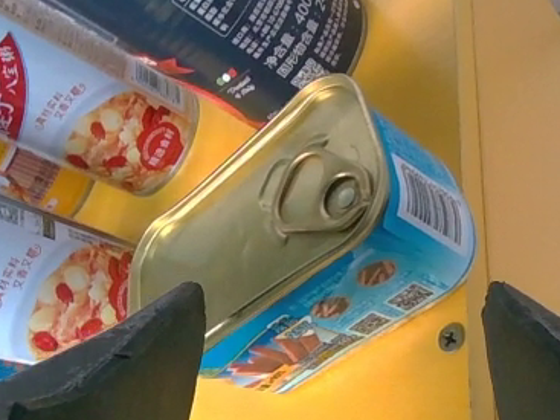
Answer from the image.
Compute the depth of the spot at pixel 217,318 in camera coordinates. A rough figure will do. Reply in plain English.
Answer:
The range from the camera to the spot at pixel 217,318 is 163 millimeters.
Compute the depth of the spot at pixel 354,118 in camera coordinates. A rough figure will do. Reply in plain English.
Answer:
The range from the camera to the spot at pixel 354,118 is 152 millimeters.
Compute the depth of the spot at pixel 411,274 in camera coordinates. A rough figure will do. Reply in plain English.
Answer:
The range from the camera to the spot at pixel 411,274 is 152 millimeters.
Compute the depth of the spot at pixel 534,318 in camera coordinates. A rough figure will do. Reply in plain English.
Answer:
The range from the camera to the spot at pixel 534,318 is 110 millimeters.
